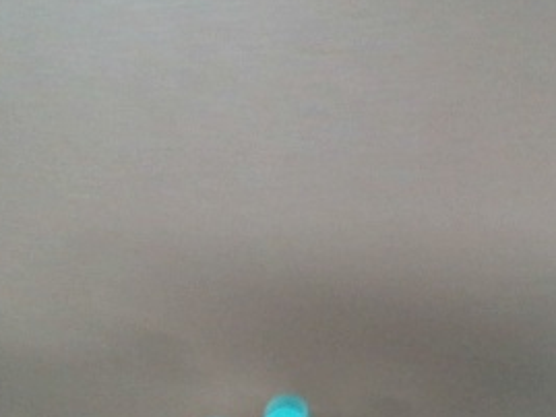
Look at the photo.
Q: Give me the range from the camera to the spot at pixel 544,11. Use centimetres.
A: Maybe 19.4 cm.
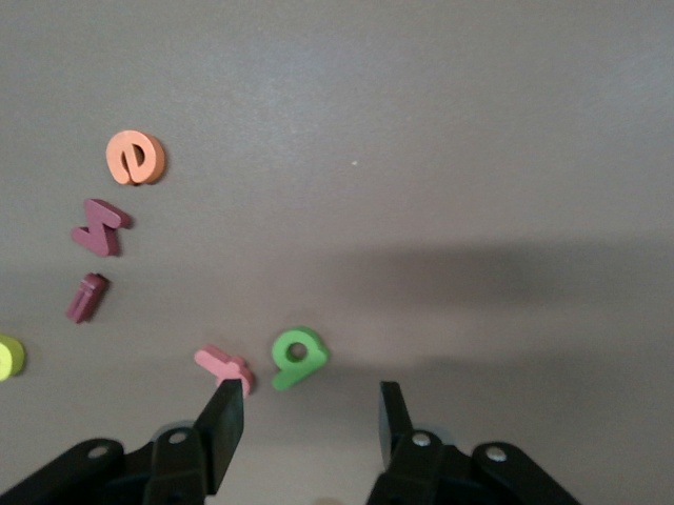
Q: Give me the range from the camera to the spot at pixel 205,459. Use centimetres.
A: Maybe 11.7 cm.
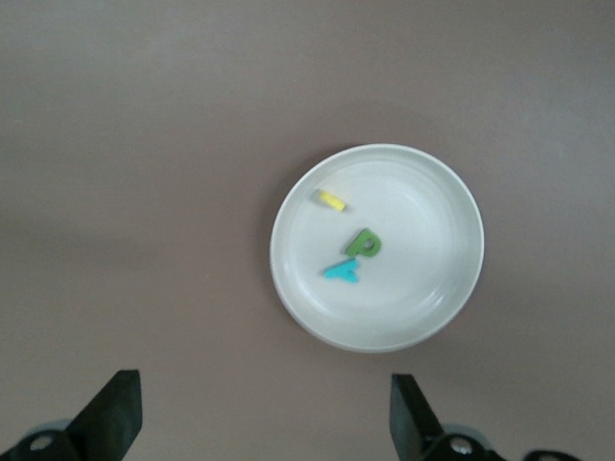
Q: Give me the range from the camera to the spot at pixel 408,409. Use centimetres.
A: Maybe 12.4 cm.
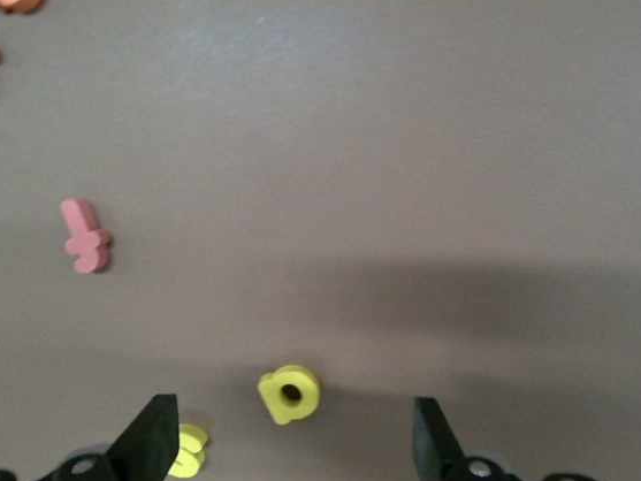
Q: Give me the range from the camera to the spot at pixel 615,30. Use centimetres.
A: Maybe 17.4 cm.
